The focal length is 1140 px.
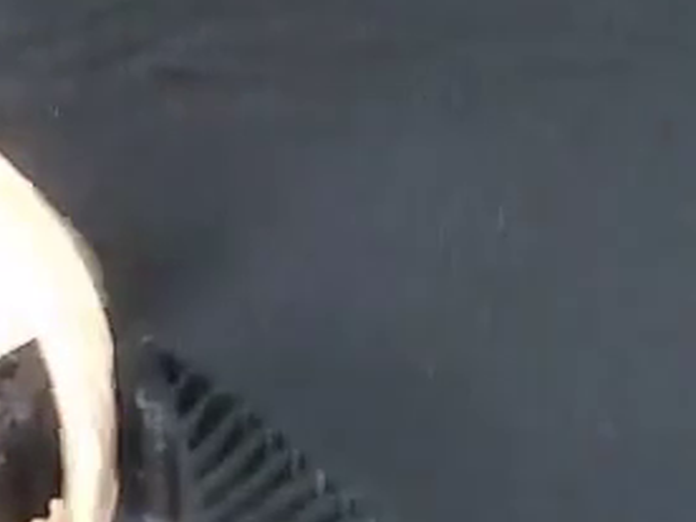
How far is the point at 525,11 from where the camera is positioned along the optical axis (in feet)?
0.71

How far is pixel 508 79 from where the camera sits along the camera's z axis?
220 millimetres

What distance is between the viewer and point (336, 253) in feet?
0.72

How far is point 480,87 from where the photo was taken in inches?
8.62

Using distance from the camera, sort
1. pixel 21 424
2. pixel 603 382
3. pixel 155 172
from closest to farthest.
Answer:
pixel 21 424 < pixel 155 172 < pixel 603 382

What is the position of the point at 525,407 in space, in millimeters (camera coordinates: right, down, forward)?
(35, 29, 239)

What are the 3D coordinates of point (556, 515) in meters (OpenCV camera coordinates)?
(0.042, 0.052, 0.247)

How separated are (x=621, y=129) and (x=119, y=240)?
9.8 cm

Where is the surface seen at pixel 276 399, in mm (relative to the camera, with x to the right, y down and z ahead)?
(-14, 27, 224)

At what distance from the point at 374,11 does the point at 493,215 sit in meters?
0.05

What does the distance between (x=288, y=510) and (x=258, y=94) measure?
0.12 metres

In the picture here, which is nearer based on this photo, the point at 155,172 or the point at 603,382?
the point at 155,172

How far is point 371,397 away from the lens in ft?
0.75

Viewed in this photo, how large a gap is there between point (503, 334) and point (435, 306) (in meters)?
0.02

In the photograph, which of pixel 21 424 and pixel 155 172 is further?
pixel 155 172

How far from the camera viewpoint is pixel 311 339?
0.730 feet

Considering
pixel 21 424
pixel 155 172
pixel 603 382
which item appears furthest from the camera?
pixel 603 382

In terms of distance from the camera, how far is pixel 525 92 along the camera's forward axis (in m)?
0.22

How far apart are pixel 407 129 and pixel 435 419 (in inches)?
2.31

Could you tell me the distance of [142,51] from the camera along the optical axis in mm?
200

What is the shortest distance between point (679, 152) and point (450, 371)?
0.201ft

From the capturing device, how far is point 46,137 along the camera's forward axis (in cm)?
19.9

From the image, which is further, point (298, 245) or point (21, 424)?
point (298, 245)
